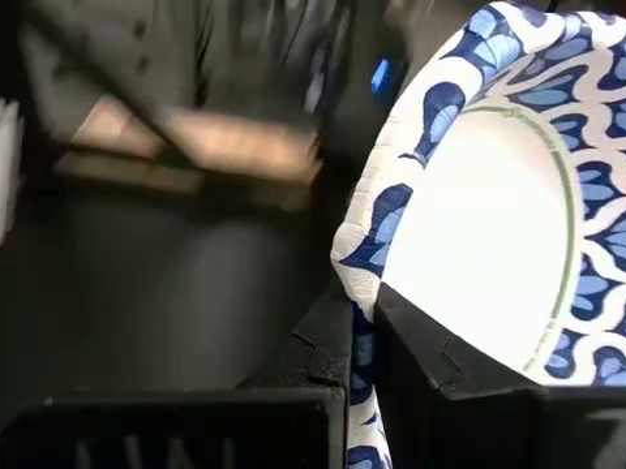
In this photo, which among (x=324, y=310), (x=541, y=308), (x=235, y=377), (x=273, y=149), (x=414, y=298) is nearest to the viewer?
(x=324, y=310)

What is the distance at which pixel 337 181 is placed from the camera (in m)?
0.530

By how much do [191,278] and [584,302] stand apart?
379 millimetres

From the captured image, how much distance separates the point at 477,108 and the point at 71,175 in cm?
51.7

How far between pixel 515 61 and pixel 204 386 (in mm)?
370

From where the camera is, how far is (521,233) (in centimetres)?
17.2

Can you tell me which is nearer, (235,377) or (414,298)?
(414,298)

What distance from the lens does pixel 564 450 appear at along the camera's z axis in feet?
0.117

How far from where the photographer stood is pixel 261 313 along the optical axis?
453mm

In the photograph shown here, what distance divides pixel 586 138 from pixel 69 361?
42.4 centimetres

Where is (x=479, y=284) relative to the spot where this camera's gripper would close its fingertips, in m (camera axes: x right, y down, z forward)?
(0.051, 0.002, 0.055)

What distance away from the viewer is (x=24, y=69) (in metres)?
0.435

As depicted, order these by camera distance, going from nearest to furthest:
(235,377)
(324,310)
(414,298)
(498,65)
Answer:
(324,310) < (498,65) < (414,298) < (235,377)

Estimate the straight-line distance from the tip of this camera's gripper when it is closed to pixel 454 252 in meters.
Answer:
0.061

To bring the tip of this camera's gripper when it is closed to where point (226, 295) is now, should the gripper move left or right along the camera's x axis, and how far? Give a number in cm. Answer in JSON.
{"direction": "left", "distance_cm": 10.7}

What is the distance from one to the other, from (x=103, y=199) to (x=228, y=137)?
0.631 feet

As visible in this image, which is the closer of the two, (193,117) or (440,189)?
(440,189)

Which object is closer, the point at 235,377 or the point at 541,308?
the point at 541,308

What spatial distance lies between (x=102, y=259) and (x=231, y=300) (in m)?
0.144

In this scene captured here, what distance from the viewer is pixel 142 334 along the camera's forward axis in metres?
0.415

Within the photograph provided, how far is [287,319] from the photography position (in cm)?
45.4

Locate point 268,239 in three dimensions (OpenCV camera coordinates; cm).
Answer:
(-5.4, 0.5, 52.0)

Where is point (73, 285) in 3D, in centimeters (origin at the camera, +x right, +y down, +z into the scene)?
(-24.1, 5.2, 43.4)

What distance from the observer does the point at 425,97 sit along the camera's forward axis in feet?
0.326

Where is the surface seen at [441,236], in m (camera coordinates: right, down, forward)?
(0.046, 0.001, 0.151)

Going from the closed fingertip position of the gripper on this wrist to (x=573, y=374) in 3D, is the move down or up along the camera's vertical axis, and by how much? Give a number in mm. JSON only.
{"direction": "down", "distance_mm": 41}

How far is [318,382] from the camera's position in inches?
2.37
